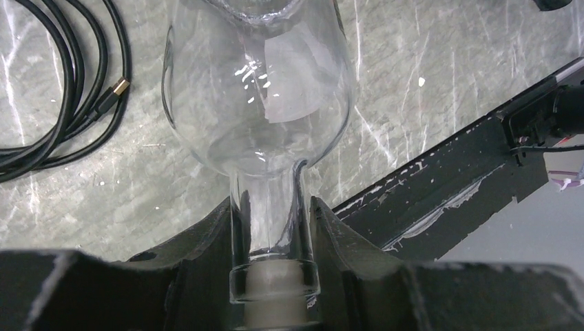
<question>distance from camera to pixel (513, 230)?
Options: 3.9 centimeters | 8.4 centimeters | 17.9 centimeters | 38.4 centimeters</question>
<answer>38.4 centimeters</answer>
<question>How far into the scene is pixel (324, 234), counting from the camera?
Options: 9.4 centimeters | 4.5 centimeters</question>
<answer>9.4 centimeters</answer>
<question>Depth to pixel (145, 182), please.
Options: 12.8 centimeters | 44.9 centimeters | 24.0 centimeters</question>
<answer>24.0 centimeters</answer>
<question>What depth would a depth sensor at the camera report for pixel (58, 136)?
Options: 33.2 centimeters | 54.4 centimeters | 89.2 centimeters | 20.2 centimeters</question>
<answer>20.2 centimeters</answer>
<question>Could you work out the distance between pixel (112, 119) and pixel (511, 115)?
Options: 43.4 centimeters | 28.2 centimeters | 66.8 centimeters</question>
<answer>43.4 centimeters</answer>
